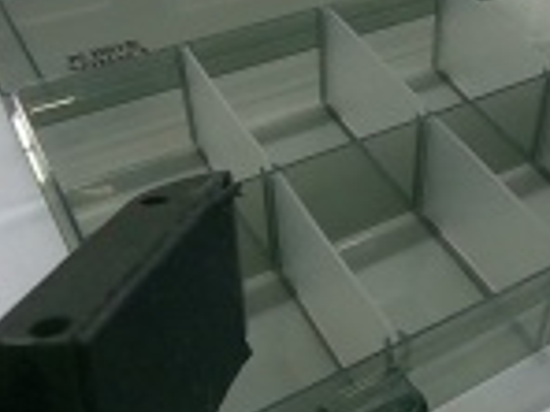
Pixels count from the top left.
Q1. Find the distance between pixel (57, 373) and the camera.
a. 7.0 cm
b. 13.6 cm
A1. a

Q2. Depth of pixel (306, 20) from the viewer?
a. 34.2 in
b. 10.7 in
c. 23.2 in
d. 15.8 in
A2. b

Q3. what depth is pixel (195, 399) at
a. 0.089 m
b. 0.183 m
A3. a

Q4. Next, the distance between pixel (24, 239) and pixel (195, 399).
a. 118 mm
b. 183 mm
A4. b

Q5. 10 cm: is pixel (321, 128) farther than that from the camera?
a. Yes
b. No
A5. a

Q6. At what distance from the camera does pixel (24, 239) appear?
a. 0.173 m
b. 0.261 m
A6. b

